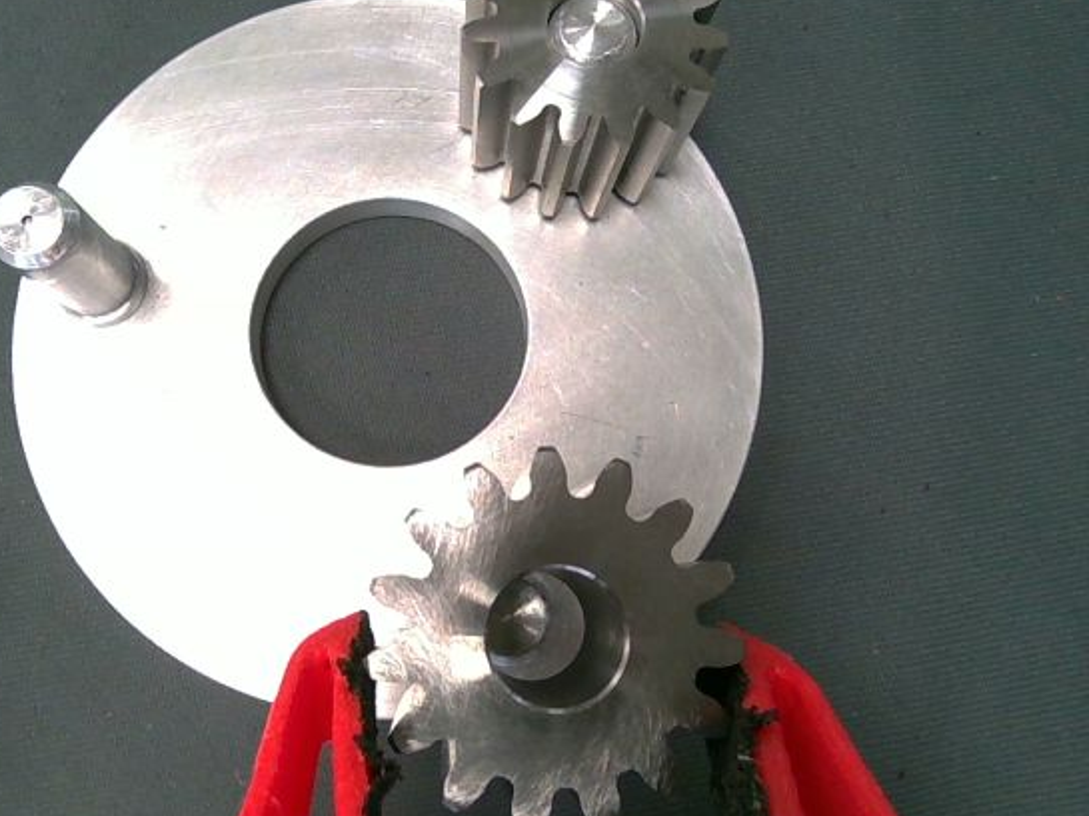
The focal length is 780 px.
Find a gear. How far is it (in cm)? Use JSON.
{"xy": [550, 651], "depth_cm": 8.2}
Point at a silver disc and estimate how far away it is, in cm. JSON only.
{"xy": [224, 533], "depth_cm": 13.5}
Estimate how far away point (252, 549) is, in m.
0.13
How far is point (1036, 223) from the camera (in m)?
0.15
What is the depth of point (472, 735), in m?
0.08
